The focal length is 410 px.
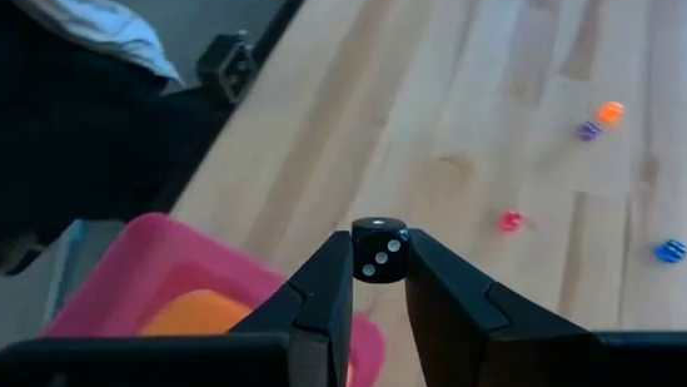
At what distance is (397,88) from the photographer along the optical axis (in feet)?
1.322

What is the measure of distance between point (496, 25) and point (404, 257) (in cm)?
41.9

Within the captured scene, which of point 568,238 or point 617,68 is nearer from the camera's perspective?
point 568,238

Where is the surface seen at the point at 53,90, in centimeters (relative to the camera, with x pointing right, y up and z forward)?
(-47.8, 16.9, 66.3)

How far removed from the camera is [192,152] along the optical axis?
0.372 m

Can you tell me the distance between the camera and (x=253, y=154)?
371 millimetres

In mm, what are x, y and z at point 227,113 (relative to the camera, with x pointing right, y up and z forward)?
(-111, 77, 388)

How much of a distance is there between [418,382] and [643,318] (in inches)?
7.08

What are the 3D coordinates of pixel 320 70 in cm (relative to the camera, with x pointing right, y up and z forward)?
(-2.3, 12.6, 41.4)

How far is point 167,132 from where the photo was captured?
0.667 m

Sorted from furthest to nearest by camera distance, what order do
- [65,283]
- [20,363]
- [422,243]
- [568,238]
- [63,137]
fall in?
[65,283]
[63,137]
[568,238]
[422,243]
[20,363]

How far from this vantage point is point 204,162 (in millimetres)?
369

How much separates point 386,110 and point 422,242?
309 millimetres

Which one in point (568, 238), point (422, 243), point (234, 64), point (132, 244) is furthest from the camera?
point (234, 64)

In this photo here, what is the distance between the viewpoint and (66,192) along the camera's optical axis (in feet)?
2.111

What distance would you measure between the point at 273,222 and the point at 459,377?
28.5cm

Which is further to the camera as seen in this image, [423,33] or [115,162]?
[115,162]

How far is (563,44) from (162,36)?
5.212 ft

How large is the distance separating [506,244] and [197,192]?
26.5 centimetres

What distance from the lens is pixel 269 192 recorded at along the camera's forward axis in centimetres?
35.5

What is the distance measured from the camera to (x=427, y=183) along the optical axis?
1.173 ft

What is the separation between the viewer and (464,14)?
0.448 metres

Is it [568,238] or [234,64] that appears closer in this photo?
[568,238]
